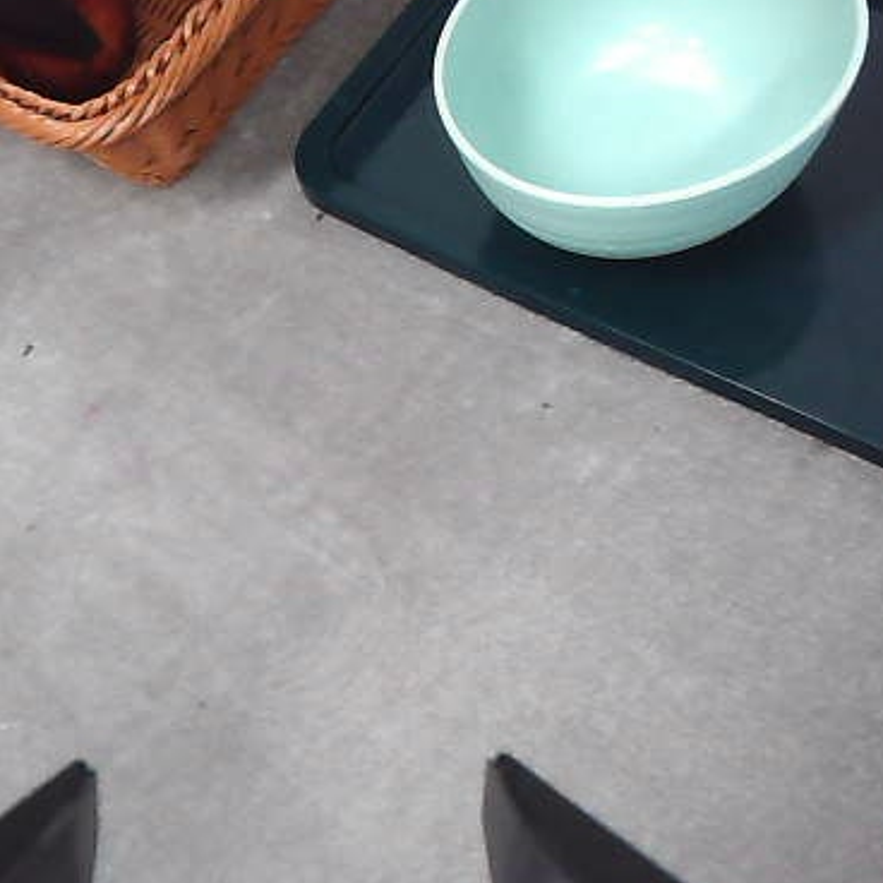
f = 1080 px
Q1. How much further along its pointing direction must the tool tip go to reach the level of the woven basket at (214, 22) in cm?
A1. 30.3 cm

Q2. Up or down, and how much, to bring the fingers in line with the pale green bowl at (632, 104) in the wrist camera picture in cm?
A2. 7.5 cm up

Q3. How far should you strafe to line up with the pale green bowl at (632, 104) in cm?
A3. 11.8 cm right

Q4. From the fingertips, how far forward (along the gripper axis) is the dark tray at (860, 315) in cm?
A4. 21.8 cm

Q5. Move the end effector until it points at the woven basket at (214, 22) — how far in each direction, sideways and vertical in cm?
A5. 2.4 cm left / 10.1 cm up

Q6. Moving forward 61 cm along where it's aimed, does the hand stay short of the pale green bowl at (632, 104)?
A6. no

Q7. Which way in the onboard image, up or down, gets the tool pointing at the dark tray at (860, 315)?
A7. up

